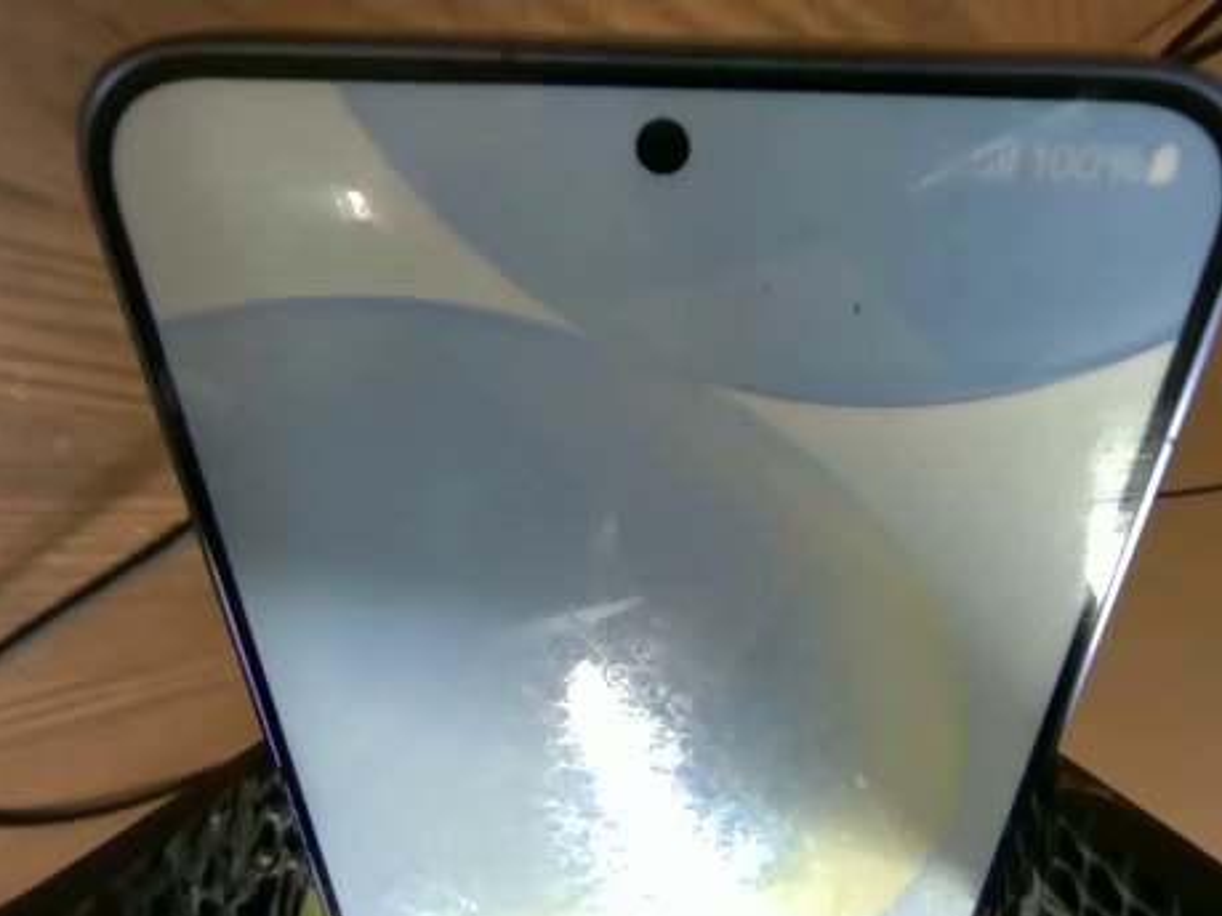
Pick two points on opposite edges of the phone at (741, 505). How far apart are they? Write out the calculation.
True span ~ 7.7 cm
Edges: (191, 495), (1144, 513)
Apparent span = sqrt((1144 - 191)**2 + (513 - 495)**2) = 953 px
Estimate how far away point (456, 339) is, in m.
0.063
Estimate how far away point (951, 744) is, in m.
0.081
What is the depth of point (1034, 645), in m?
0.074
